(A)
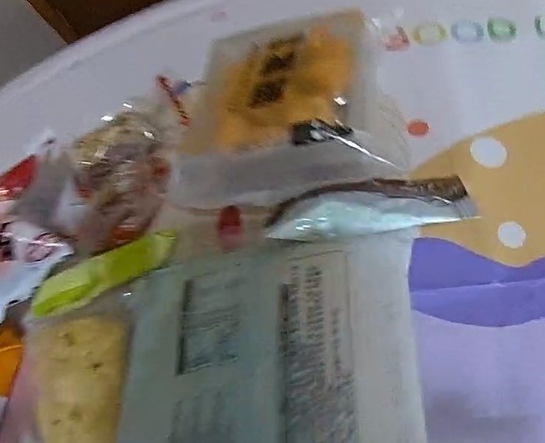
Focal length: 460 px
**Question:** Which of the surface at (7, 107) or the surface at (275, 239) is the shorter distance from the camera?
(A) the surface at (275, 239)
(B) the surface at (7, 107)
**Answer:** (A) the surface at (275, 239)

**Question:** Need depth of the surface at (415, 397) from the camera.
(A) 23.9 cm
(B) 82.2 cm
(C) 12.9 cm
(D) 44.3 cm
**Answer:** (C) 12.9 cm

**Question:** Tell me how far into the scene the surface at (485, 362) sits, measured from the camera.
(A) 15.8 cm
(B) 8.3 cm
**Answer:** (A) 15.8 cm

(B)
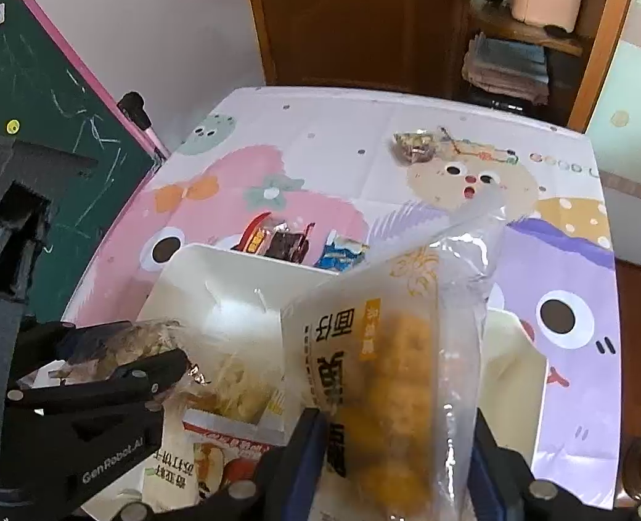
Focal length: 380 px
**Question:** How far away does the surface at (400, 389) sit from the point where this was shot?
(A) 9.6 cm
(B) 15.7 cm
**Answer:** (A) 9.6 cm

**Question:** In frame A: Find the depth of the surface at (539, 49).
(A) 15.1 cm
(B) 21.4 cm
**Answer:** (B) 21.4 cm

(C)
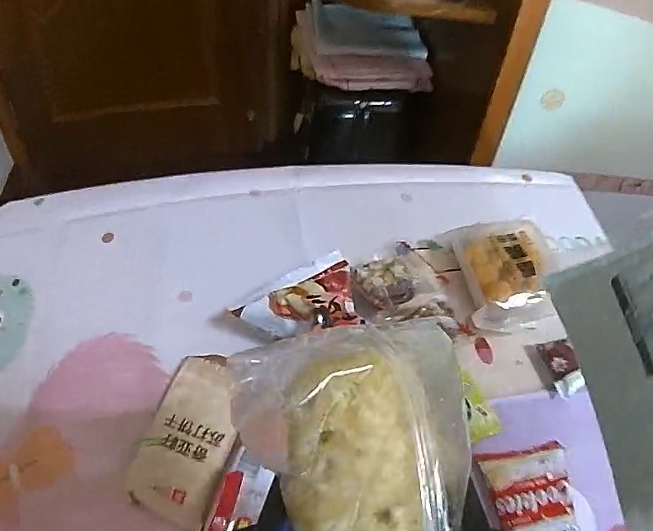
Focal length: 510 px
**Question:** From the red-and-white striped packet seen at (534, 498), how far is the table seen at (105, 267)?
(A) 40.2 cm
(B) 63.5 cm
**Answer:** (A) 40.2 cm

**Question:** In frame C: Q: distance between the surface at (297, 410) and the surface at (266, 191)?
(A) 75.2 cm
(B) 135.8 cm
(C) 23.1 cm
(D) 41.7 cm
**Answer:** (D) 41.7 cm

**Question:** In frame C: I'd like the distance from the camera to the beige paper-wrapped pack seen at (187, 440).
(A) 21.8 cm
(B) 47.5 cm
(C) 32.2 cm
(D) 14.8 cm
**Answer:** (C) 32.2 cm

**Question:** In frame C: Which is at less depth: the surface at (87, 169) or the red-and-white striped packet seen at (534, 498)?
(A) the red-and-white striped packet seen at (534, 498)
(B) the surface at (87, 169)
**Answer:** (A) the red-and-white striped packet seen at (534, 498)

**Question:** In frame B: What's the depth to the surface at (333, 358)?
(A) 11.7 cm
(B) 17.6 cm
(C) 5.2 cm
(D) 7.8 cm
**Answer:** (A) 11.7 cm

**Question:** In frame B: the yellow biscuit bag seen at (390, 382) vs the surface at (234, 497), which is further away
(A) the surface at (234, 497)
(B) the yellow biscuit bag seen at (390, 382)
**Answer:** (B) the yellow biscuit bag seen at (390, 382)

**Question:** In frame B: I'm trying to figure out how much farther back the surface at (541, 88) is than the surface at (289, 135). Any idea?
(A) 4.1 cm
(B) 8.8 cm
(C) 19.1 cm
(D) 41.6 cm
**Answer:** (D) 41.6 cm

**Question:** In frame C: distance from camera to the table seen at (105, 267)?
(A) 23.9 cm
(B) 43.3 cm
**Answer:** (B) 43.3 cm

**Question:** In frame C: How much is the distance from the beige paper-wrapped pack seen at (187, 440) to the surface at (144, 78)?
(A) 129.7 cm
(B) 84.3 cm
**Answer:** (A) 129.7 cm

